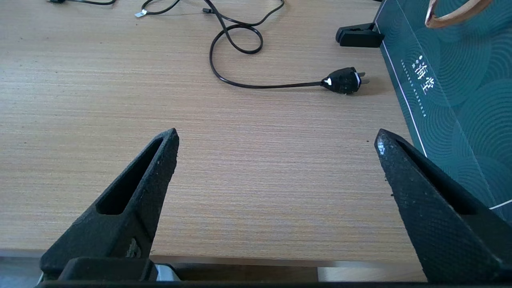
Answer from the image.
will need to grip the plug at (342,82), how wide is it 1.4 inches
